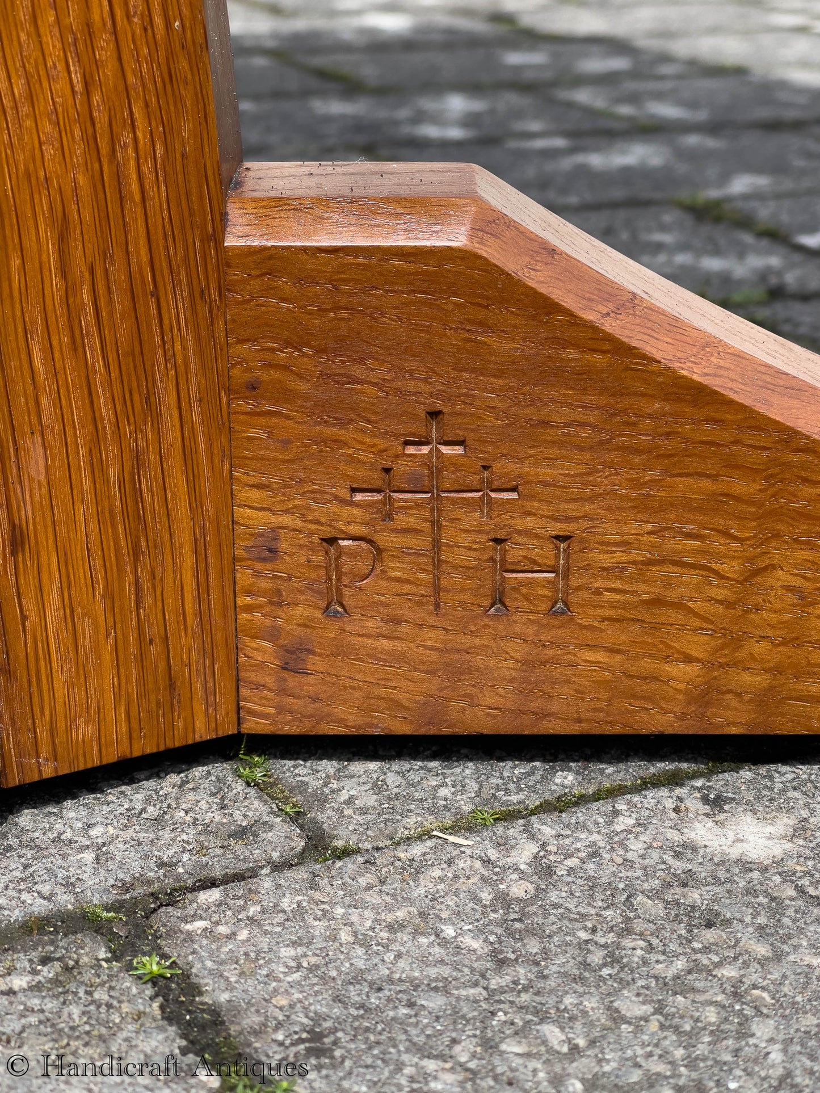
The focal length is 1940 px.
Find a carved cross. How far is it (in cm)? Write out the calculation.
Pixel: (433, 488)
Edges: (433, 609), (435, 410)
Span in pixels = sqrt((435 - 433)**2 + (609 - 410)**2) = 199 px
Physical span ~ 4.8 cm
Depth = focal length * physical span / span in pixels = 1940 * 4.8 / 199 = 46.8 cm
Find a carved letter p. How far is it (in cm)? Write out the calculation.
Pixel: (337, 573)
Edges: (328, 616), (357, 539)
Span in pixels = sqrt((357 - 328)**2 + (616 - 539)**2) = 82 px
Physical span ~ 2.0 cm
Depth = focal length * physical span / span in pixels = 1940 * 2.0 / 82 = 47.3 cm
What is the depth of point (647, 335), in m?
0.456
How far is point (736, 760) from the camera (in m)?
0.495
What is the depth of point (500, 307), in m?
0.450
